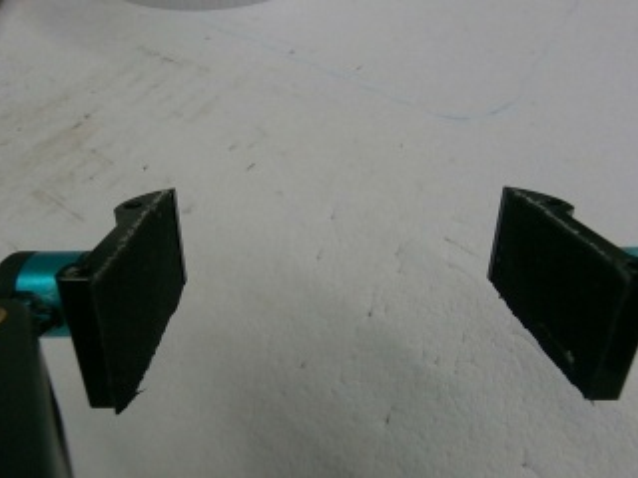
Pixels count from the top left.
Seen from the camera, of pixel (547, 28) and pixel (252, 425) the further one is pixel (547, 28).
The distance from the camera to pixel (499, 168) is 18.2 cm.
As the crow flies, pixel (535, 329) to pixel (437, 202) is 8.2 cm.
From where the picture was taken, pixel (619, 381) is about 8.0 cm away.
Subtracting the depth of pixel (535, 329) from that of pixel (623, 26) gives 15.7 cm.
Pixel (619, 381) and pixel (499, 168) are 11.8 cm apart.
